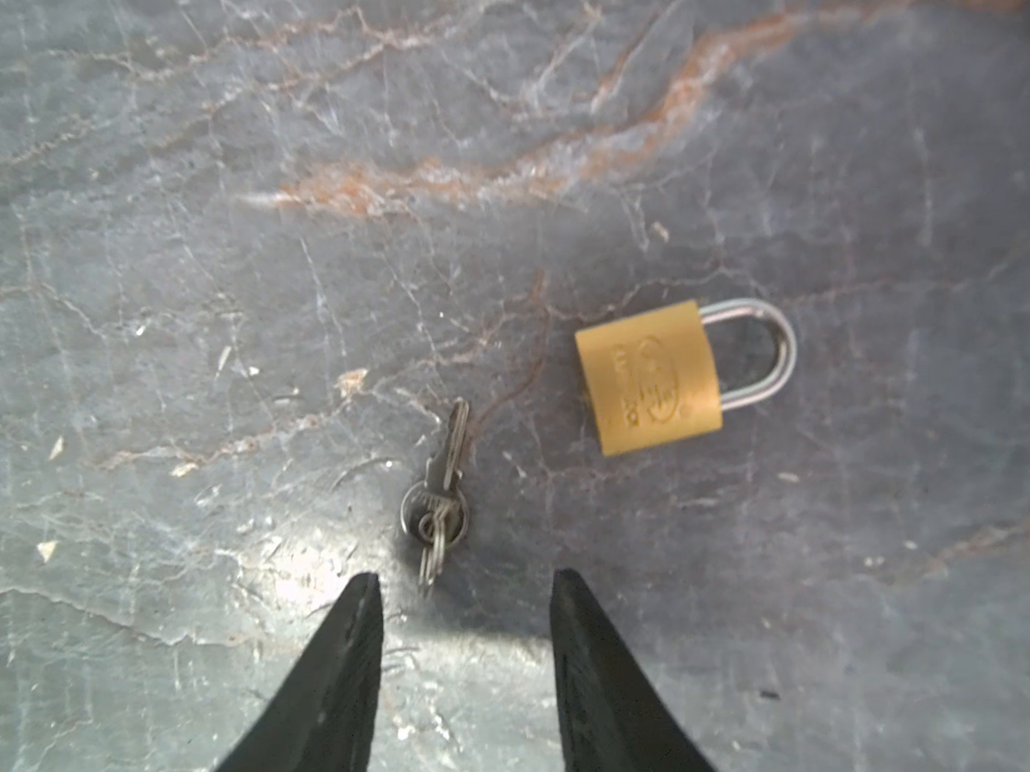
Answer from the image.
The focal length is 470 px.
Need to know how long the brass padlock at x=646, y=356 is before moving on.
Roughly 42 mm at its longest.
